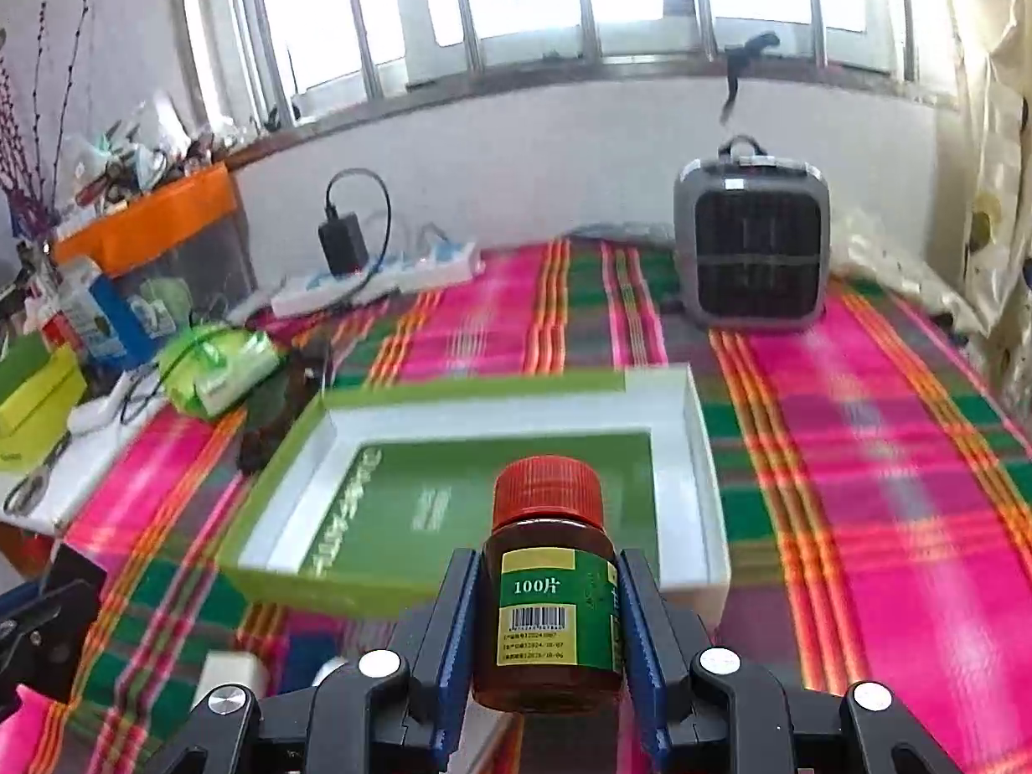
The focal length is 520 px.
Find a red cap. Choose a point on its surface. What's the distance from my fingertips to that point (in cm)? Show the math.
Where the fingertips would meet: at (546, 576), depth ≈ 12.9 cm
Red cap: at (539, 482), depth ≈ 11.7 cm
Ahead = object depth − fingertip depth = 11.7 − 12.9 = -1.2 cm
Right of the fingertips ≈ -0.2 cm
Down from the fingertips ≈ -2.5 cm
Distance = √(ahead² + right² + down²) = √((-1.2)² + (-0.2)² + (-2.5)²) = 2.8 cm
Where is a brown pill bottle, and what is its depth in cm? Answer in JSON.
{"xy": [548, 611], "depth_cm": 9.5}
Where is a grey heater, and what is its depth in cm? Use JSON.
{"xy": [753, 219], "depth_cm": 30.9}
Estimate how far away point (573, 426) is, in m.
0.304
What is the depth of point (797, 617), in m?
0.189
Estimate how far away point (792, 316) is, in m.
0.343
